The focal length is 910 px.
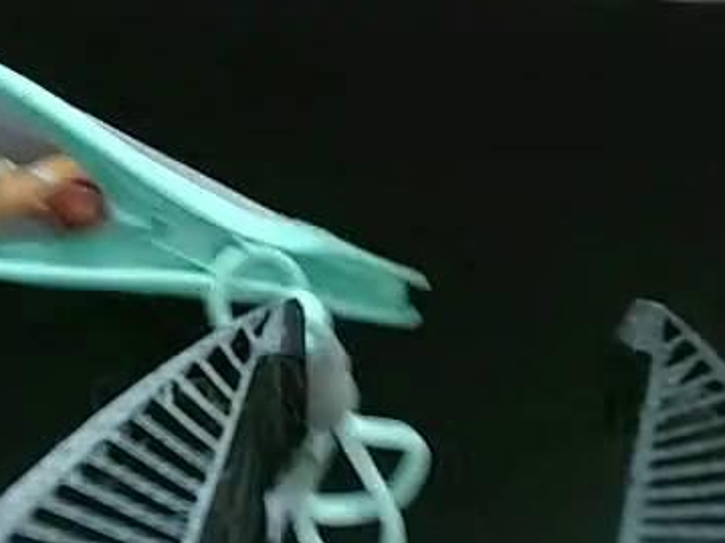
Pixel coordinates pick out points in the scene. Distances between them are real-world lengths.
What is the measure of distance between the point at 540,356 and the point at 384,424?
6.9 centimetres

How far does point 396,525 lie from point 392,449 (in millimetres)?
29

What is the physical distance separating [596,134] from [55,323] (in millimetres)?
258

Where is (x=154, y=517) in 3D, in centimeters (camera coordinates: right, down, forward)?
(-2.1, 2.4, 9.4)

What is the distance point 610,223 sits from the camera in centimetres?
39.8

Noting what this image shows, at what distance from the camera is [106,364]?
38.8 cm

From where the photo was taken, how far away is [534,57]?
44.3 cm

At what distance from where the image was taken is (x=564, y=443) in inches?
14.11

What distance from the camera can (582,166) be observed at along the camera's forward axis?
412 mm

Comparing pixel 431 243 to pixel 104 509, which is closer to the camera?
pixel 104 509

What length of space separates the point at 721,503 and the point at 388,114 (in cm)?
35.7

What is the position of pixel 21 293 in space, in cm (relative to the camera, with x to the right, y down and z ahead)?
(-15.1, 1.0, 40.8)

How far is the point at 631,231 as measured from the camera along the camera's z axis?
0.396m

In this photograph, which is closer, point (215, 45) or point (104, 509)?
point (104, 509)

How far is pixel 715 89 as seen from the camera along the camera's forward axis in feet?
1.395

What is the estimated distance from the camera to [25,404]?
0.384 m

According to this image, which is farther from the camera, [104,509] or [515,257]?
[515,257]
